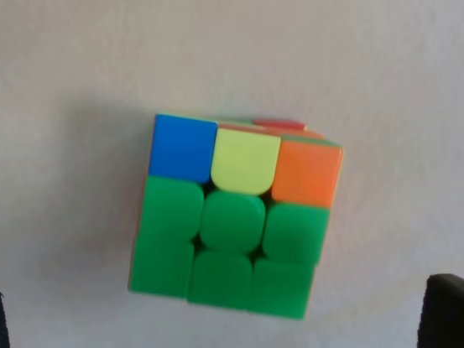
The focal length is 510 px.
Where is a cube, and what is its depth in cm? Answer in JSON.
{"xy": [233, 220], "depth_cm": 13.8}
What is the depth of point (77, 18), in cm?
18.9
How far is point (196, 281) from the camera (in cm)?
14.1
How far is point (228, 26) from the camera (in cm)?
19.0
